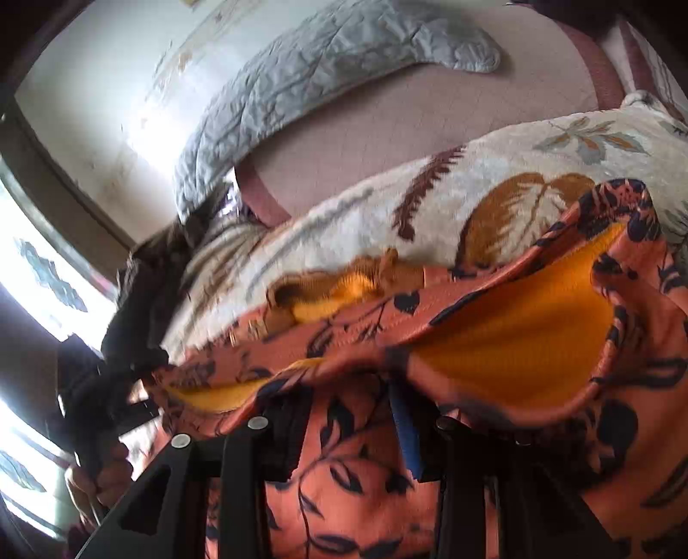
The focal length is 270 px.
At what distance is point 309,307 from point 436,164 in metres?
0.24

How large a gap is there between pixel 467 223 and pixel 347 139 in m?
0.26

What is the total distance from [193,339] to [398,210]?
1.185ft

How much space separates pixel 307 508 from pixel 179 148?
100.8 centimetres

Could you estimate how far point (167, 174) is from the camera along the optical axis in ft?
2.40

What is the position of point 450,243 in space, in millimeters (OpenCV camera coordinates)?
(82, -49, 200)

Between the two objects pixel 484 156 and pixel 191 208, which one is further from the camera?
pixel 191 208

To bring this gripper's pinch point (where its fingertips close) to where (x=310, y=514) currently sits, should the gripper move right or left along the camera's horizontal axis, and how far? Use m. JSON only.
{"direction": "left", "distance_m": 0.020}

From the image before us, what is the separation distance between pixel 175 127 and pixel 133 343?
68.5 cm

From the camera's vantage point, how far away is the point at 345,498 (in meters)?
0.09

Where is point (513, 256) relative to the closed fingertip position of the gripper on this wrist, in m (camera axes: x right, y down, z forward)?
(0.115, -0.069, 0.030)

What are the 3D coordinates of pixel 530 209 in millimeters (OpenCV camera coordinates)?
(149, -77, 169)

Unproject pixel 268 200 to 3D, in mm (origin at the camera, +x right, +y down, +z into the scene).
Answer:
(-156, -200, 469)

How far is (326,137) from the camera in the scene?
14.03 inches

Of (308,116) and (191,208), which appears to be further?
(191,208)

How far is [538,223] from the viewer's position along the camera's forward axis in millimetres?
159

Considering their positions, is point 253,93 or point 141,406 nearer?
point 141,406

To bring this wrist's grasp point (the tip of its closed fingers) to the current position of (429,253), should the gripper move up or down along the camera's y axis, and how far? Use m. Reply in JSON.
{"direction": "up", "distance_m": 0.076}

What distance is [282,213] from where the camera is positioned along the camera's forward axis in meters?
0.48

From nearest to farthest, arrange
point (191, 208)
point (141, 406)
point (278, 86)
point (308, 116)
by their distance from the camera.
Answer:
point (141, 406) → point (278, 86) → point (308, 116) → point (191, 208)

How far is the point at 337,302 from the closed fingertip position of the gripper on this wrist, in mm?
89

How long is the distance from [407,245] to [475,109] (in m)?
0.26

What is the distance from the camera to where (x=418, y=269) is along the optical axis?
0.615 feet

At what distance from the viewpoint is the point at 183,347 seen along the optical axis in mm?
373

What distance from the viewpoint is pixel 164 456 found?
0.06m

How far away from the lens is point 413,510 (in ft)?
0.27

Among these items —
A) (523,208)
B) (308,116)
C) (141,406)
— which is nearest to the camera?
(523,208)
